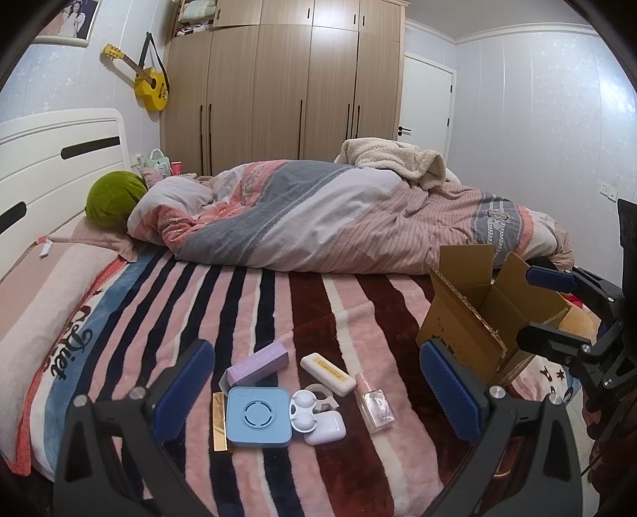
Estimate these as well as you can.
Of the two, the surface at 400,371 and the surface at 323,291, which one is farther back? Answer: the surface at 323,291
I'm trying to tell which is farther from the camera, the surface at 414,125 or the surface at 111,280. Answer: the surface at 414,125
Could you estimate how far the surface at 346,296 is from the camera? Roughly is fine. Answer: 50 centimetres
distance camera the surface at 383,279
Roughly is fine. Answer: 55 centimetres
